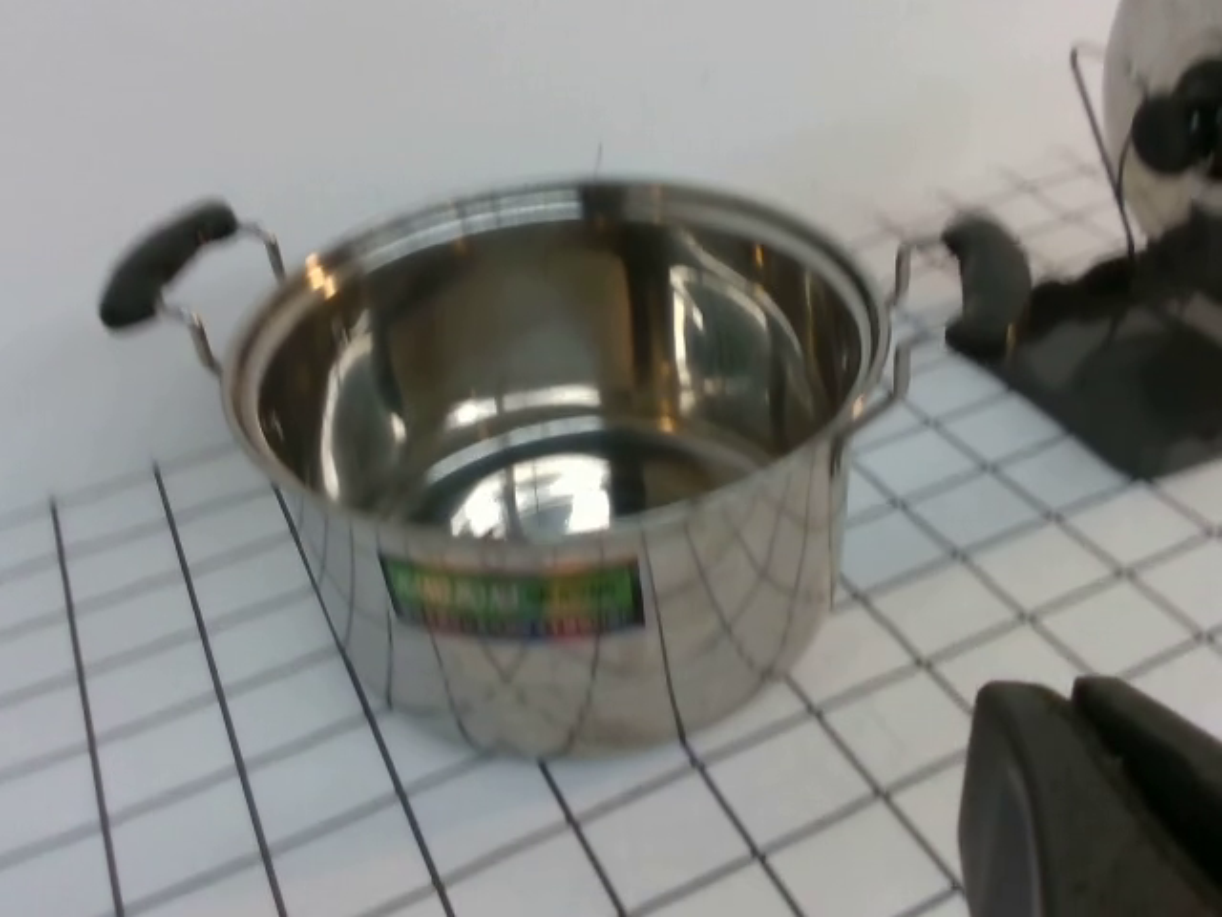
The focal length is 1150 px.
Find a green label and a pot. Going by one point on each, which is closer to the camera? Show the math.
Green label: at (596, 600), depth ≈ 33.9 cm
Pot: at (548, 419), depth ≈ 52.0 cm
Depths: 33.9 < 52.0
Closer to the camera: green label
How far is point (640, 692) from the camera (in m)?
0.37
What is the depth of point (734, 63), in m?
0.60
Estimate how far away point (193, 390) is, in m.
0.57
